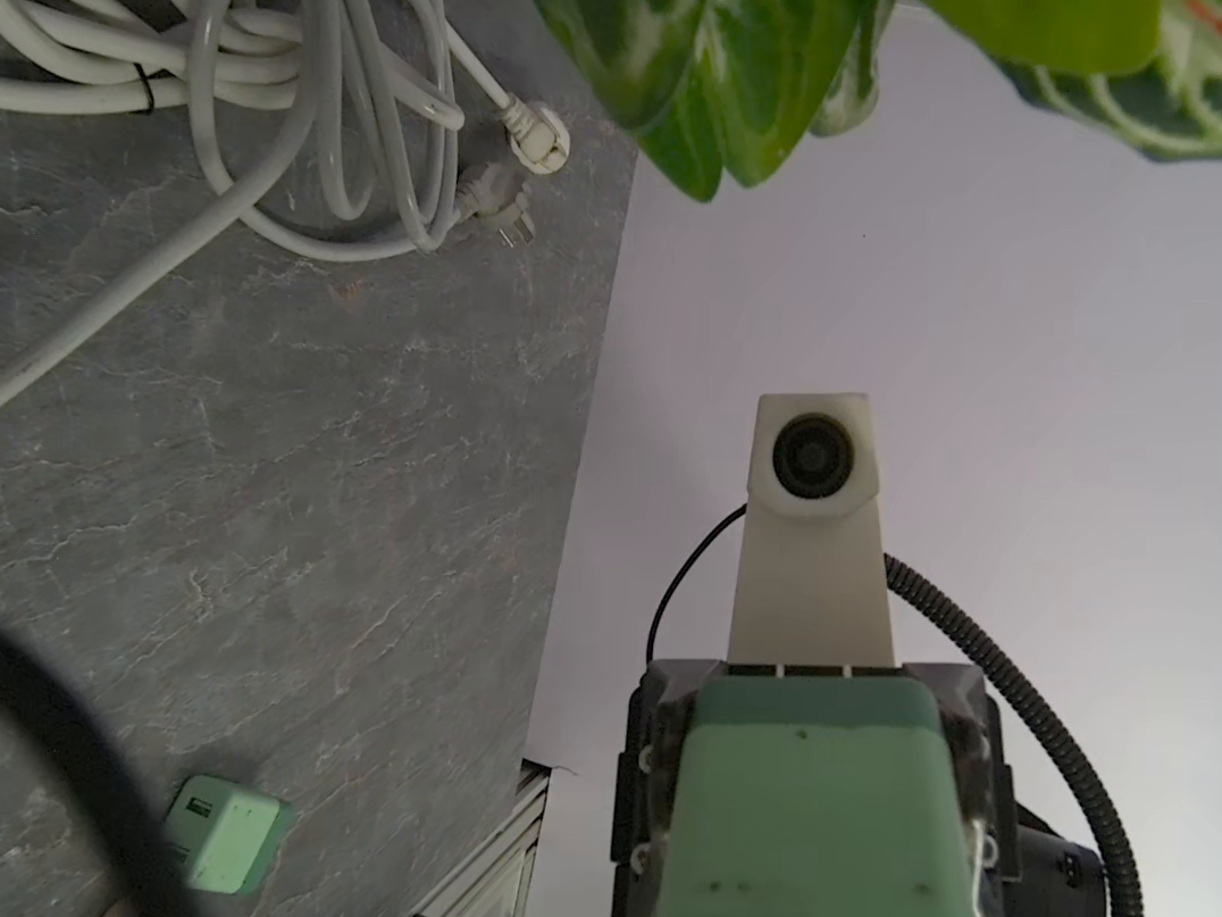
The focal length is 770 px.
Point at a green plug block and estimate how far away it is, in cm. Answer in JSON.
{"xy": [228, 823], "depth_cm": 32.9}
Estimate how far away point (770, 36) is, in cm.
11.1
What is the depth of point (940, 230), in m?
0.63
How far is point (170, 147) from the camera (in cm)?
25.5
